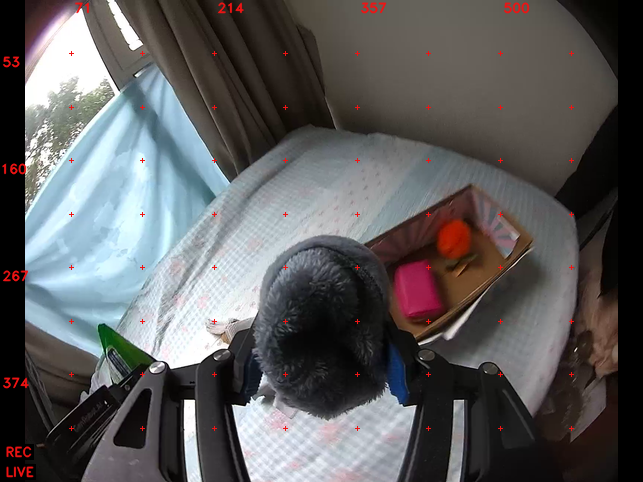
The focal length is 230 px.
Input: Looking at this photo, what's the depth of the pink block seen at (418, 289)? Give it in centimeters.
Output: About 34.4 cm
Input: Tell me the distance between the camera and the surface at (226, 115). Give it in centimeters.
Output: About 64.4 cm
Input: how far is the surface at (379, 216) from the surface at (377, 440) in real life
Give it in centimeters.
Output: About 45.4 cm
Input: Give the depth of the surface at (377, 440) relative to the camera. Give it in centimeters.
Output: About 26.4 cm
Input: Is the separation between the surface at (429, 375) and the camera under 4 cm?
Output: Nope
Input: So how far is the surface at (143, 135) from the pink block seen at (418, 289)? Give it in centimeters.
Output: About 102.6 cm
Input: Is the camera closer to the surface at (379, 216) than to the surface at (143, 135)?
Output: Yep
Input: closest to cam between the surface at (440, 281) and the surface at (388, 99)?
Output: The surface at (440, 281)
